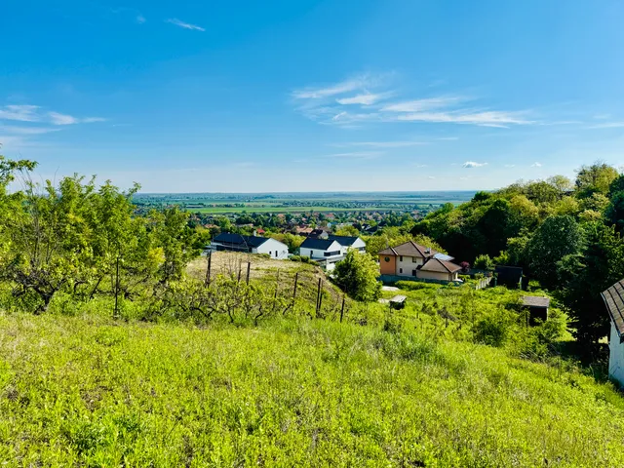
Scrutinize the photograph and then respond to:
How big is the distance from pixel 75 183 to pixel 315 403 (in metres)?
10.9

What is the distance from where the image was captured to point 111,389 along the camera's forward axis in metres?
3.82

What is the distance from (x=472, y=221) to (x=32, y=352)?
48.4 metres

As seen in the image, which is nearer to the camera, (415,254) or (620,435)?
(620,435)

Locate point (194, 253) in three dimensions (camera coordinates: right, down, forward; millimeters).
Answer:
(-3623, 586, 10750)

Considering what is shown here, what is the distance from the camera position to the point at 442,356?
6559 millimetres

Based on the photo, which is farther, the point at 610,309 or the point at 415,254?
the point at 415,254

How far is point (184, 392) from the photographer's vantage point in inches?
154

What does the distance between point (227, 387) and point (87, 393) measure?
4.81ft

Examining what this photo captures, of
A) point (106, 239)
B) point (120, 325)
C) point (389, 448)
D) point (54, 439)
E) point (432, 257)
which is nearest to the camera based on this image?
point (54, 439)

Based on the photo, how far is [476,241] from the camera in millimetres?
45000

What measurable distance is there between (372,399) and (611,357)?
9869 mm

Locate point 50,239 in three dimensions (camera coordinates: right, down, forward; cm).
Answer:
(-647, 13, 861)

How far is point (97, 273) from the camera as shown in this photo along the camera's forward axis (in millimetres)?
7504

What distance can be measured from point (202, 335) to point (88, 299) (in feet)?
10.2

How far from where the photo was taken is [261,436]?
3293 mm

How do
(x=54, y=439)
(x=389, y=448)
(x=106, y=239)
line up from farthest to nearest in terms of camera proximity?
(x=106, y=239) → (x=389, y=448) → (x=54, y=439)

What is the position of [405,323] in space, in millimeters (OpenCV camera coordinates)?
(3174, 3041, 11883)

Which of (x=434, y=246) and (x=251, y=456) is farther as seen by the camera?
(x=434, y=246)

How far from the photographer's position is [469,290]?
22.1 metres

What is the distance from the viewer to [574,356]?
1240 cm

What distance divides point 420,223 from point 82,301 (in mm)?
52008

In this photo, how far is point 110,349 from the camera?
188 inches
